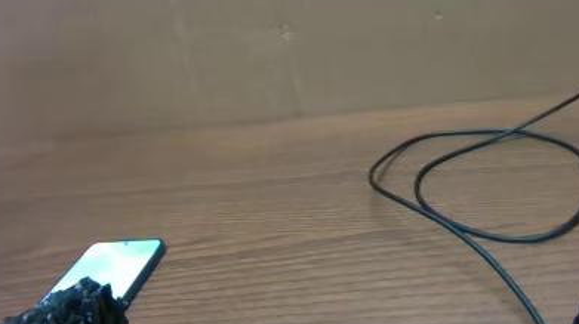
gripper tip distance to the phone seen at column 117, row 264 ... 38.1 cm.
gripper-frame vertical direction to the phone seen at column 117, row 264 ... Down.
